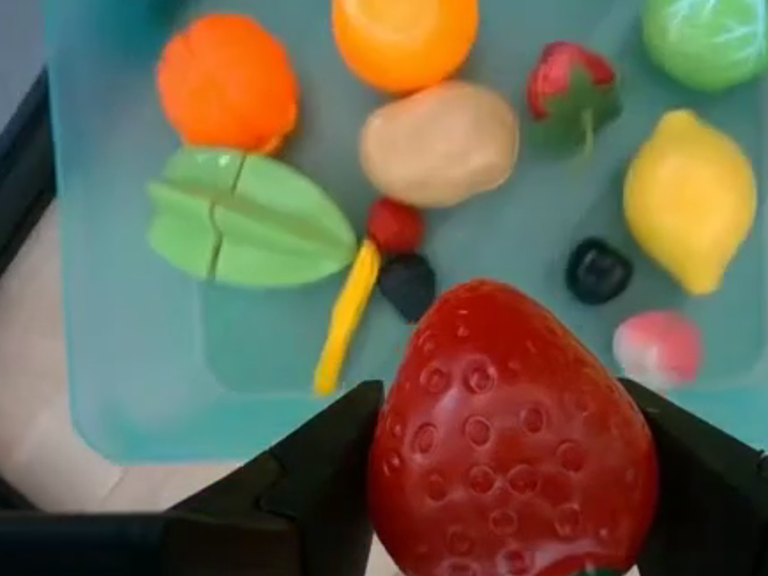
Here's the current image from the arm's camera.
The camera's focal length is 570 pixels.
open gripper how much for the red toy strawberry at column 572, row 82? Tell me briefly.
=> That'd be about 3.4 centimeters.
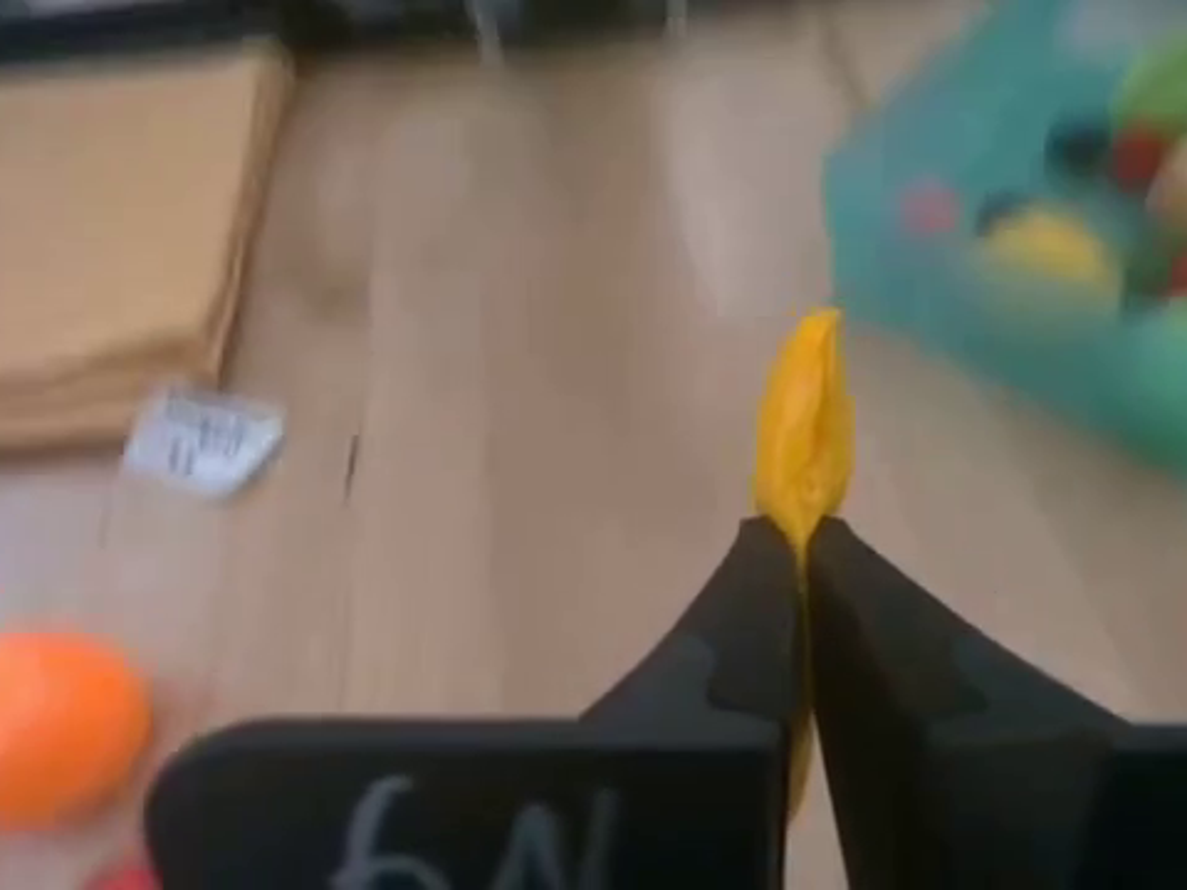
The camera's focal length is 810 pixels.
open gripper how much for the small white tag at column 208, row 433? Tell me briefly.
=> That'd be about 4.9 centimeters.
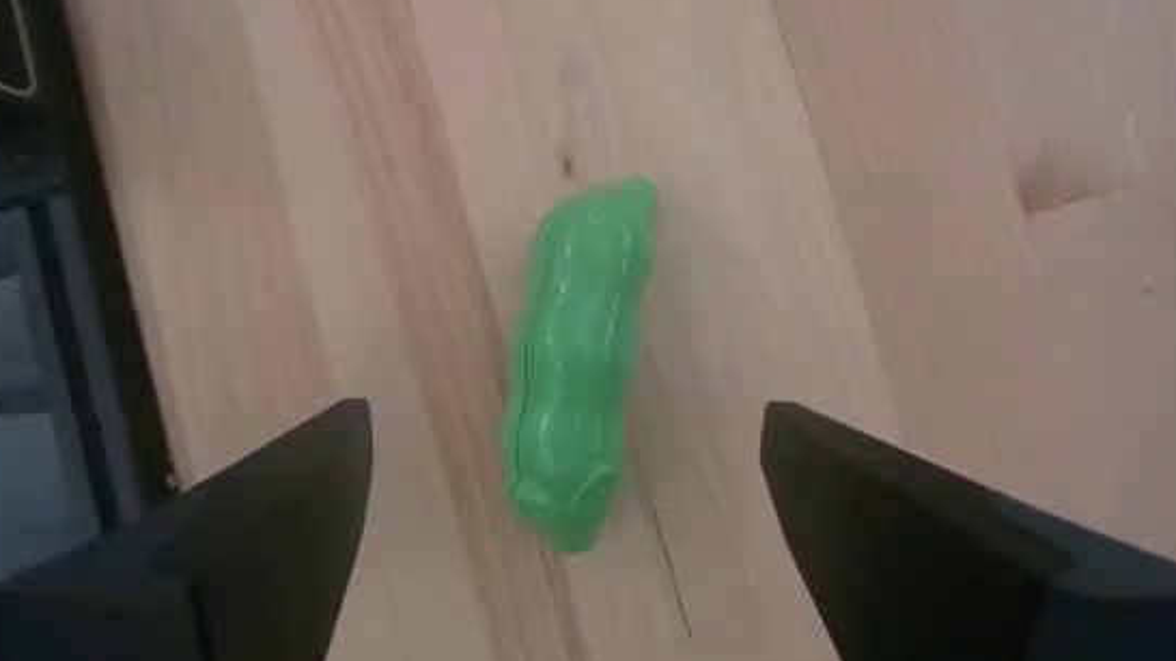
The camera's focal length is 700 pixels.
open gripper how much for the green pod at column 574, row 339? Tell me briefly.
=> That'd be about 2.7 centimeters.
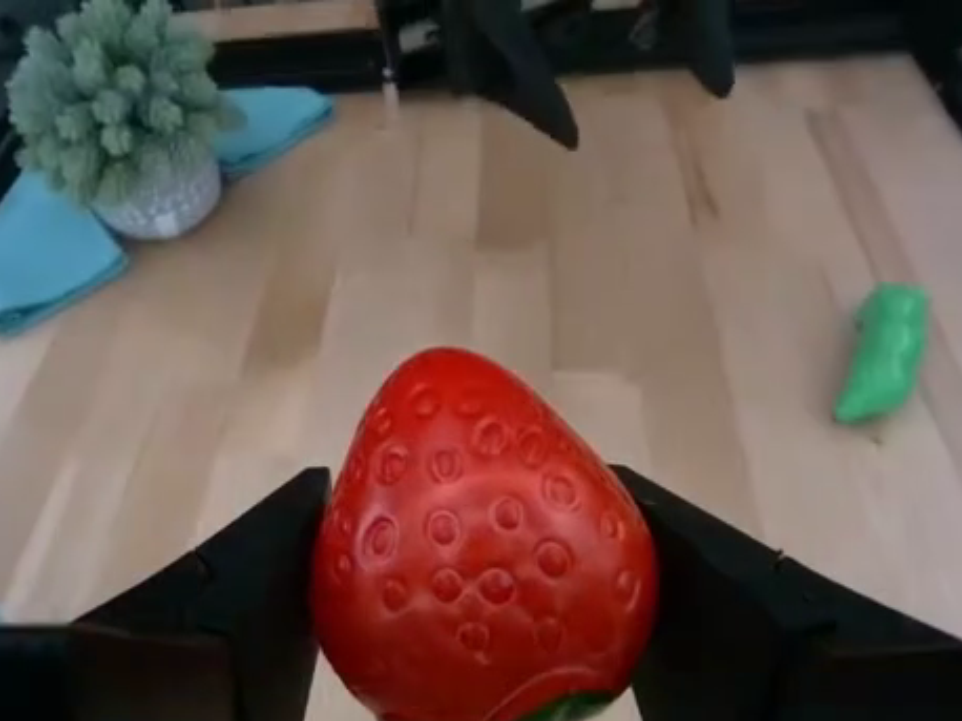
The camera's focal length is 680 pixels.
open gripper how much for the big red strawberry at column 486, row 577? Tell me briefly.
=> That'd be about 4.1 centimeters.
